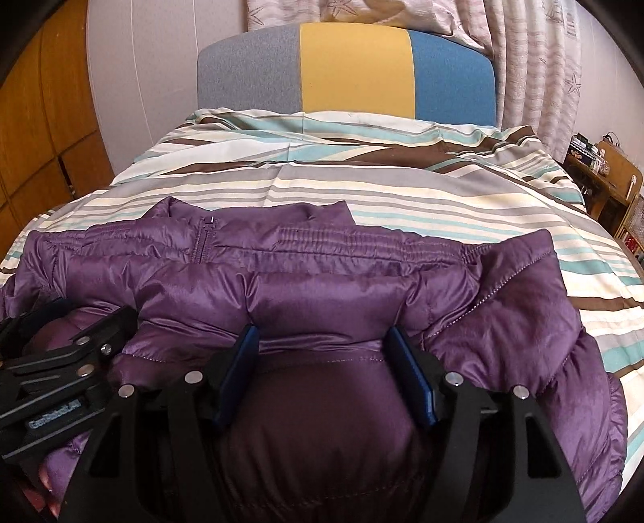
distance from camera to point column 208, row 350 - 10 centimeters
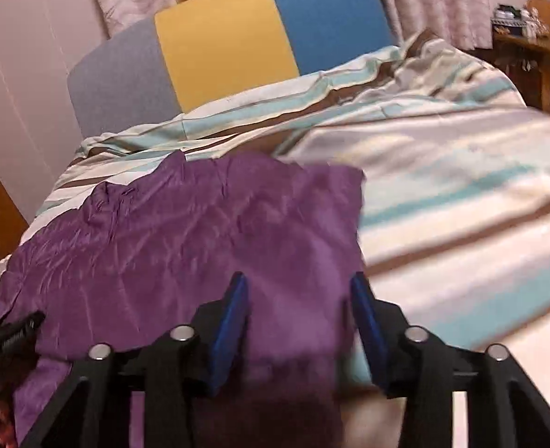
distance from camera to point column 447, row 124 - 30 centimeters
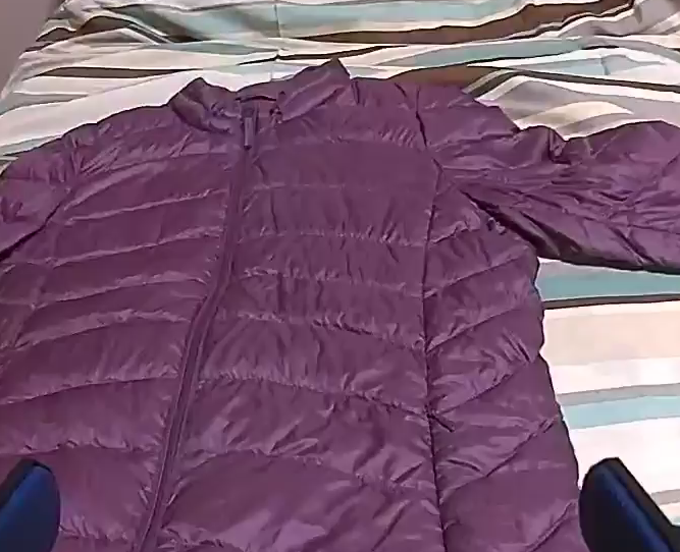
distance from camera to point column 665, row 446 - 31 centimeters
